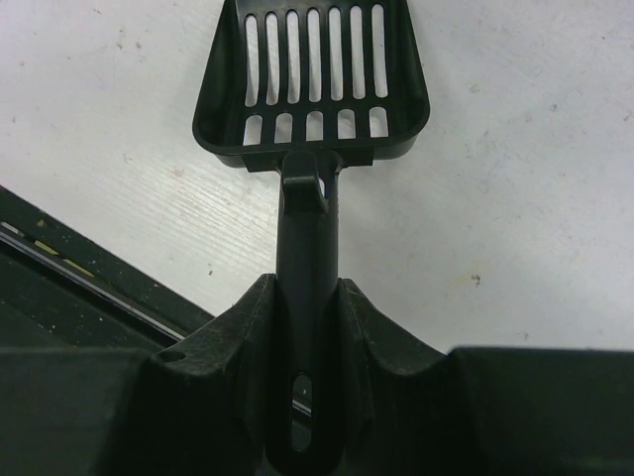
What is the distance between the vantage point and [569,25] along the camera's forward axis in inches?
7.84

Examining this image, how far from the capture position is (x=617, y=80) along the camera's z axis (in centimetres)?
20.1

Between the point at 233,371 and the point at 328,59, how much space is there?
7.11 inches

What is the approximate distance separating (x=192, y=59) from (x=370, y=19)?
101mm

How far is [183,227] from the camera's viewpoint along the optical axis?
0.238m

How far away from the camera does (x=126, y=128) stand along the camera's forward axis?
0.756 feet

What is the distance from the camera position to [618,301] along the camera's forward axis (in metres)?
0.221

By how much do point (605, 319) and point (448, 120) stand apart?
0.147 meters

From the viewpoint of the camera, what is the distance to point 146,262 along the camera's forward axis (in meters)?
0.244

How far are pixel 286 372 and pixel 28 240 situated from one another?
228mm

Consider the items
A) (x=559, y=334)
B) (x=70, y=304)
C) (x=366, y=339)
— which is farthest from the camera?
(x=70, y=304)

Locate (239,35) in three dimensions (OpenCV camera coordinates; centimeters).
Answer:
(-4.1, -10.8, 20.9)

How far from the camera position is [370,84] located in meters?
0.195

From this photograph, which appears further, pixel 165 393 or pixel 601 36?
pixel 601 36

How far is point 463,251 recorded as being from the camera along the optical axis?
224 millimetres

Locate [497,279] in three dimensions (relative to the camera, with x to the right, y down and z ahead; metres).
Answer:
(0.106, 0.025, 0.225)

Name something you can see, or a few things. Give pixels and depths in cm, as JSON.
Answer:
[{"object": "black slotted scoop", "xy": [313, 75], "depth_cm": 20.8}]

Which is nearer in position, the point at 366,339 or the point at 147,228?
the point at 366,339
